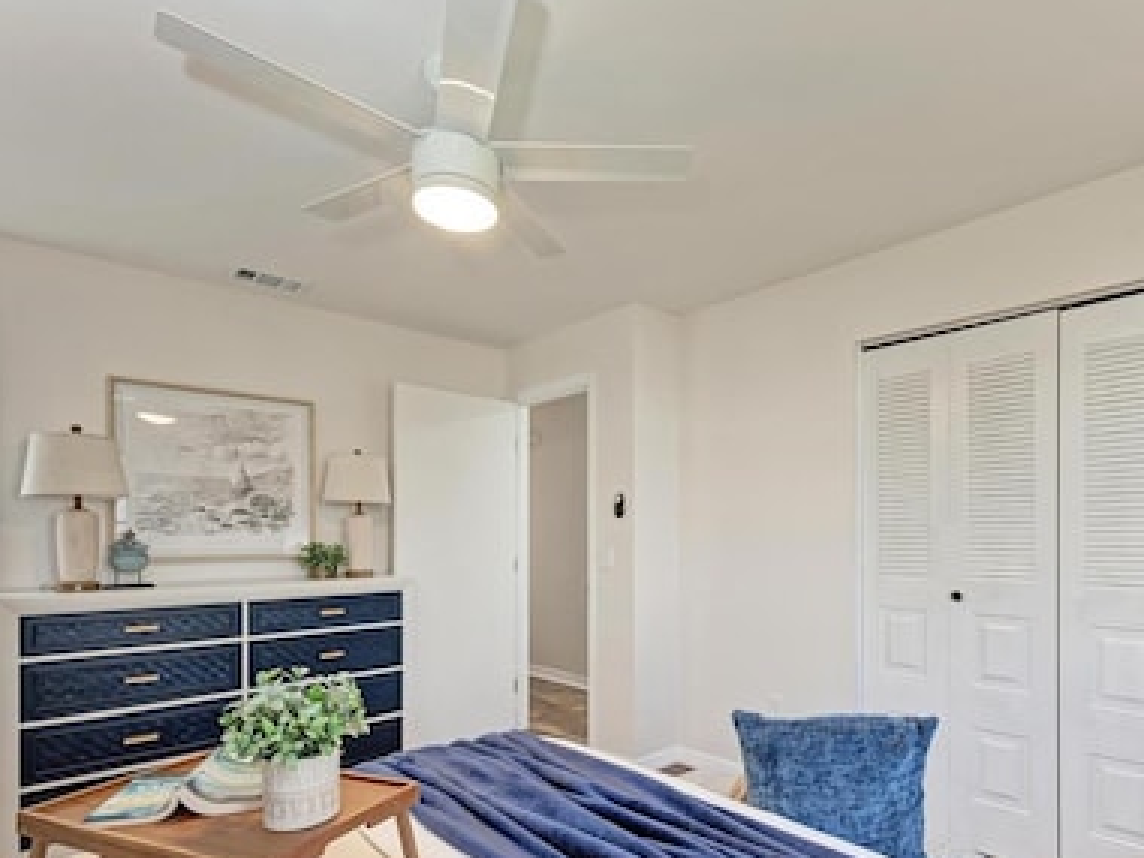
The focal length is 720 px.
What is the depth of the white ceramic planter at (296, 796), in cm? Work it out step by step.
Endpoints: (301, 758), (301, 831)
True span ≈ 13.1 cm
Span in pixels = 831 - 758 = 73 px
Distance from the camera = focal length × true span / span in pixels = 720 × 13.1 / 73 = 129.2 cm
